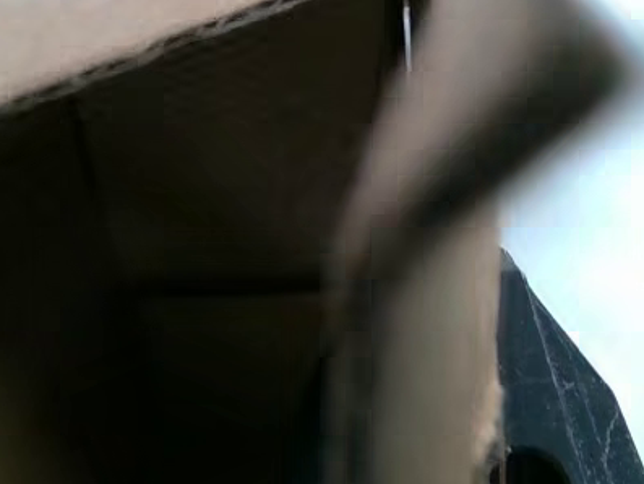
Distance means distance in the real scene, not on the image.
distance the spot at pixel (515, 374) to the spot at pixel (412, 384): 12 millimetres
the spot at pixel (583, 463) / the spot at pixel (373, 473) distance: 19 millimetres
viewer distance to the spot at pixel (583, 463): 56 millimetres
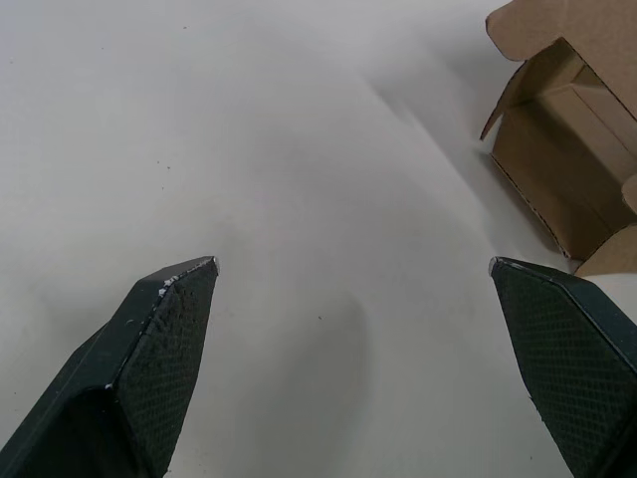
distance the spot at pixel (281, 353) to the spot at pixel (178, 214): 59 millimetres
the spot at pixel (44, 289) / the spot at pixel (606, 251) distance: 191 millimetres
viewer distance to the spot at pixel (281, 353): 116 millimetres
